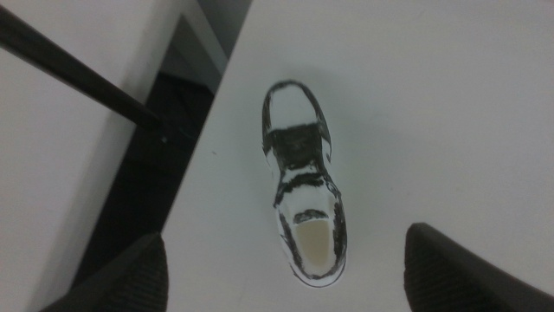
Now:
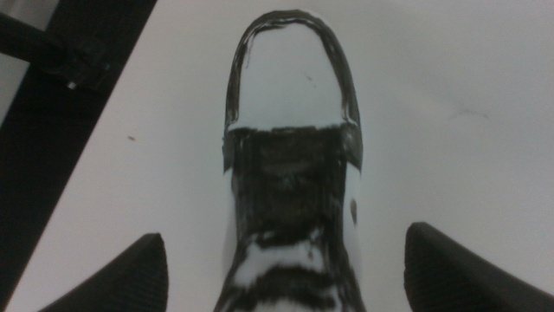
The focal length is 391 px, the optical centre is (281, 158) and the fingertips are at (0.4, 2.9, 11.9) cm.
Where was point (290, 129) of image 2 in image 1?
[295, 126]
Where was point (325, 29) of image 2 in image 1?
[304, 85]
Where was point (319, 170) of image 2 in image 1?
[310, 139]
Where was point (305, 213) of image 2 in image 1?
[306, 155]
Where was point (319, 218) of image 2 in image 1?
[312, 156]
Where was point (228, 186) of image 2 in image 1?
[272, 155]
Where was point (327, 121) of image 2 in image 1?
[310, 121]
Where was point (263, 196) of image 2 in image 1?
[288, 152]
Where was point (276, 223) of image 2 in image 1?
[295, 161]
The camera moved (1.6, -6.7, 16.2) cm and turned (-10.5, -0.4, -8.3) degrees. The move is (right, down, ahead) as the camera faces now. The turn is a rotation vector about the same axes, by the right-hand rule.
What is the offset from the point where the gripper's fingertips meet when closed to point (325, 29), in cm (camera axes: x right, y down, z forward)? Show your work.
Match in image 1: (304, 85)
Lens distortion: small
With the camera's turn undone = (304, 85) rotated by (10.5, 0.4, 8.3) degrees = (324, 12)
Disparity in y = 12 − 29 = -17 px
Pixels from centre = 12 − 158 = -146 px
Depth = (focal length × move down − pixels from centre × move ahead) / disparity = (391 × (-6.7) − (-146) × 16.2) / (-17) = (-2619.7 − (-2365.2)) / (-17) = -254.5 / (-17) = 15.0 cm
Right of the camera = (x − centre x) × depth / focal length = (325 − 281) × 15.0 / 391 = 1.7 cm
Down from the camera = (y − centre y) × depth / focal length = (29 − 158) × 15.0 / 391 = -4.9 cm
Offset = (right, down, depth) − fingertips = (1.7, -4.9, 15.0) − (0.4, 2.9, 11.9) = (1.3, -7.8, 3.1) cm
Is that point where the fingertips would close? no
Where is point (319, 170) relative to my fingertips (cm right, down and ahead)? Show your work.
Match in image 1: (310, 139)
Lens distortion: small
With the camera's turn undone = (310, 139) rotated by (10.5, 0.4, 8.3) degrees = (321, 71)
Disparity in y = 71 − 170 = -99 px
Pixels from centre = 71 − 158 = -87 px
Depth = (focal length × move down − pixels from centre × move ahead) / disparity = (391 × (-6.7) − (-87) × 16.2) / (-99) = (-2619.7 − (-1409.4)) / (-99) = -1210.3 / (-99) = 12.2 cm
Right of the camera = (x − centre x) × depth / focal length = (319 − 281) × 12.2 / 391 = 1.2 cm
Down from the camera = (y − centre y) × depth / focal length = (170 − 158) × 12.2 / 391 = 0.4 cm
Offset = (right, down, depth) − fingertips = (1.2, 0.4, 12.2) − (0.4, 2.9, 11.9) = (0.8, -2.5, 0.3) cm
Is that point where the fingertips would close? no
